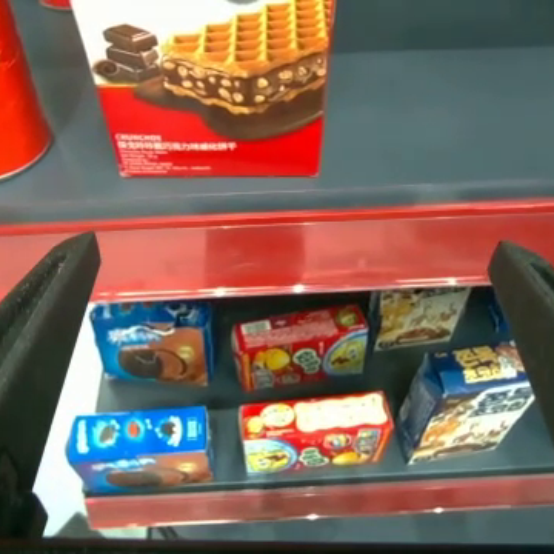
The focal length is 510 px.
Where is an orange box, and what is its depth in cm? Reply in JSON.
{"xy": [307, 433], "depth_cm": 46.4}
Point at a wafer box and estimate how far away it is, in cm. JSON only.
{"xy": [211, 68], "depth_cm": 19.0}
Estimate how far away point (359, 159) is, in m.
0.24
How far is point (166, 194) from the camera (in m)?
0.22
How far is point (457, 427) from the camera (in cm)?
46.2
